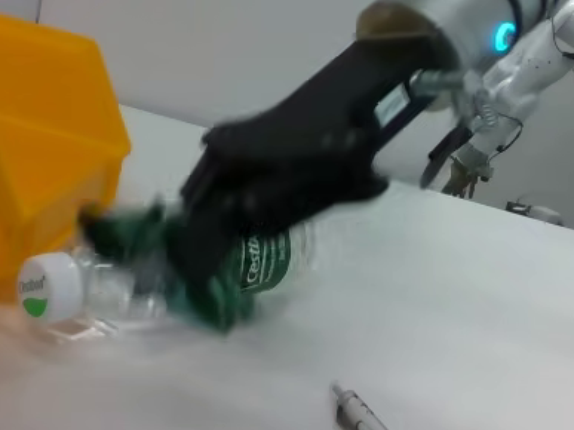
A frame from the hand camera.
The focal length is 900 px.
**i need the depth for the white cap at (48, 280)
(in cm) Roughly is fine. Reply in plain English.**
From where the picture was taken, the white cap at (48, 280) is about 41 cm away.

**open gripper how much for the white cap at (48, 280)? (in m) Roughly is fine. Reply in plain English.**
Side to side, the width of the white cap at (48, 280) is about 0.03 m.

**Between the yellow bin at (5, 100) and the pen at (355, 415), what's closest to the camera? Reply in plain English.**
Of the two, the yellow bin at (5, 100) and the pen at (355, 415), the one nearest the camera is the pen.

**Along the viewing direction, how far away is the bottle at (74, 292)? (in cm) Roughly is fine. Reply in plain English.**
The distance from the camera to the bottle at (74, 292) is 42 cm.

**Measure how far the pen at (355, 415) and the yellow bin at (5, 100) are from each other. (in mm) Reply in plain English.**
As the crow flies, the pen at (355, 415) to the yellow bin at (5, 100) is 282 mm.

